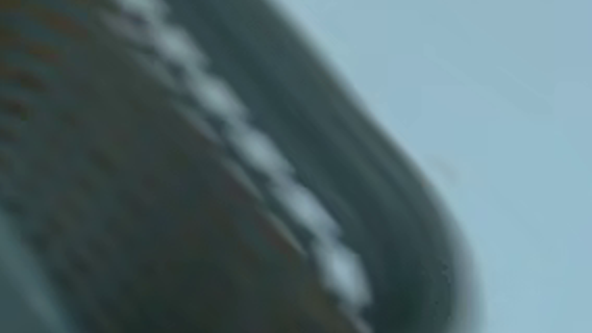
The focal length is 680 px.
Next: point (461, 186) or point (128, 80), which is closer to the camera? Use a full sentence.
Answer:
Between point (461, 186) and point (128, 80), the one closer to the camera is point (128, 80).
the depth at point (557, 192)? Tell me briefly.
Answer:
The scene depth at point (557, 192) is 517 mm.
In this picture, how far from the camera is point (80, 250)? Tell me briefly.
Answer:
Point (80, 250) is at a depth of 410 mm.
